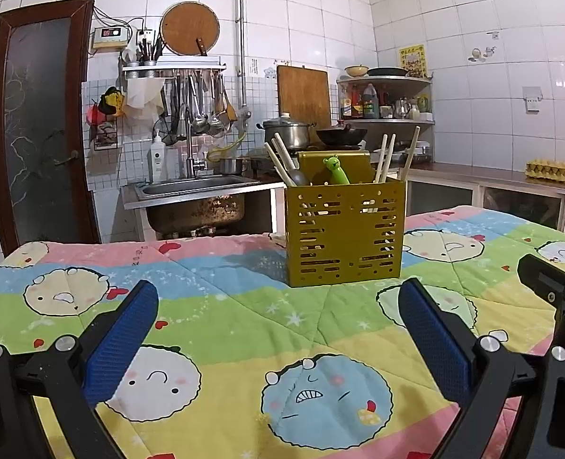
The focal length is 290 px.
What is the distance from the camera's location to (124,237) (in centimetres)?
150.4

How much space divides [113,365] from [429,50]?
2.532 meters

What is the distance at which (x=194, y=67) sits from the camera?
1.407 metres

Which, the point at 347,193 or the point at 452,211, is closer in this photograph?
the point at 347,193

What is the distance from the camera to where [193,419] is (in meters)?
0.172

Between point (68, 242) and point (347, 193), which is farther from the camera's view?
point (68, 242)

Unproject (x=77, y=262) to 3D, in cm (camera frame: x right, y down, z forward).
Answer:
(-34.5, 6.5, 40.8)

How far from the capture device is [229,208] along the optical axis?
49.76 inches

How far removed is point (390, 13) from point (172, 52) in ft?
6.272

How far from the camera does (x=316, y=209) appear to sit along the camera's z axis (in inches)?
13.64

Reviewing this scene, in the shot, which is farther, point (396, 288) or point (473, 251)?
point (473, 251)

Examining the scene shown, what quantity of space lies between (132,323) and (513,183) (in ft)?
5.279

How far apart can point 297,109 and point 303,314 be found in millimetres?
1812

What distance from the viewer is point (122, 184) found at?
4.684 ft

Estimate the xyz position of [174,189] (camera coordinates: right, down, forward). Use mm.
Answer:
(-497, -177, 1272)

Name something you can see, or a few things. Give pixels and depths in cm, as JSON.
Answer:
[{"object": "cartoon quilt", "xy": [229, 326], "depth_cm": 28.9}, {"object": "green frog-topped utensil", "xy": [337, 170], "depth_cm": 39.1}]

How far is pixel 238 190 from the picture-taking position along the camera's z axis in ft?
3.801

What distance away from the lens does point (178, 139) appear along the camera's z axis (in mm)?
1452
